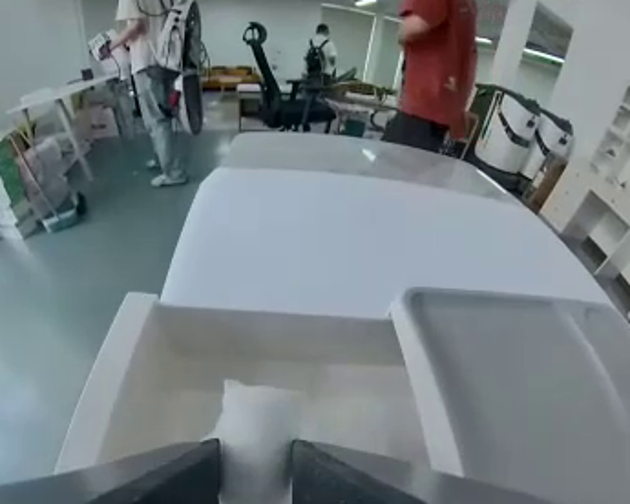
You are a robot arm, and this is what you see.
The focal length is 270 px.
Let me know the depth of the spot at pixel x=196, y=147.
about 2.7 m
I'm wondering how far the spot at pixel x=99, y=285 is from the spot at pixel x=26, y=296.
about 0.4 m
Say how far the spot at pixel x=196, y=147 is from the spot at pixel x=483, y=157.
about 3.0 m
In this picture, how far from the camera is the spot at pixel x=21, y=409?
about 0.6 m
